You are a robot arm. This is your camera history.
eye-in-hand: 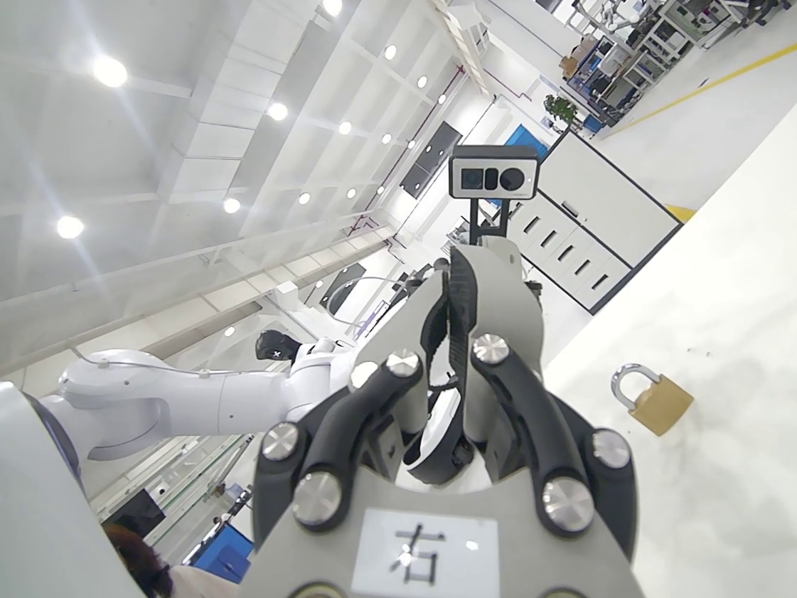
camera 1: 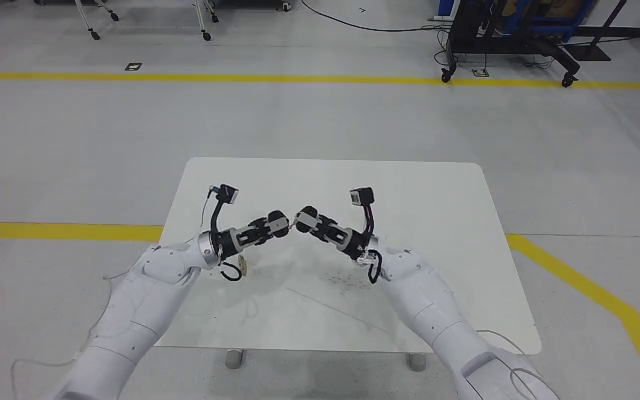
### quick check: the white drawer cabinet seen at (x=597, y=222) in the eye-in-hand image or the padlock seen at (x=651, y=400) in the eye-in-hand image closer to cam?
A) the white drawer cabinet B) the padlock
B)

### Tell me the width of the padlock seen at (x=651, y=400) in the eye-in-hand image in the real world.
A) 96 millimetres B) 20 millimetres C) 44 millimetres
C)

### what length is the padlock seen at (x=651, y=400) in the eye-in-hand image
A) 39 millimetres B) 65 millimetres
B)

